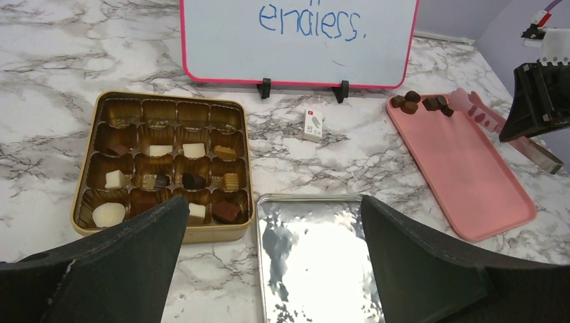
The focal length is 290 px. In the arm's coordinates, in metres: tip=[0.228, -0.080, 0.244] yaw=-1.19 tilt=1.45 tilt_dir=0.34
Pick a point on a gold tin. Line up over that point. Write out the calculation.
Gold tin: at (141, 120)
Where the gripper would land: (224, 285)
Offset right in the image ~ -0.132 m
Offset up in the image ~ 0.190 m
Image right, in the arm's axes = (cos(yaw), sin(yaw)) = (cos(-1.19), sin(-1.19)) = (0.372, -0.928)
Image up, in the arm's axes = (-sin(yaw), cos(yaw)) = (0.928, 0.372)
Move = offset right * image right + offset up * image up = -0.132 * (0.372, -0.928) + 0.190 * (0.928, 0.372) = (0.127, 0.193) m
Target = tip + move = (0.228, -0.080) + (0.127, 0.193) = (0.355, 0.113) m
Distance to move = sqrt(0.127**2 + 0.193**2) = 0.231 m
Lined up to begin with (within 0.02 m)? 0.231 >= 0.02, so no
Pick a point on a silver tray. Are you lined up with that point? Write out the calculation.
Silver tray: at (319, 289)
Where the gripper would land: (224, 285)
Offset right in the image ~ 0.118 m
Offset up in the image ~ 0.000 m
Image right, in the arm's axes = (cos(yaw), sin(yaw)) = (cos(-1.19), sin(-1.19)) = (0.372, -0.928)
Image up, in the arm's axes = (-sin(yaw), cos(yaw)) = (0.928, 0.372)
Move = offset right * image right + offset up * image up = 0.118 * (0.372, -0.928) + 0.000 * (0.928, 0.372) = (0.044, -0.110) m
Target = tip + move = (0.228, -0.080) + (0.044, -0.110) = (0.272, -0.190) m
Distance to move = sqrt(0.044**2 + (-0.110)**2) = 0.118 m
Lined up (within 0.02 m)? 0.118 >= 0.02, so no
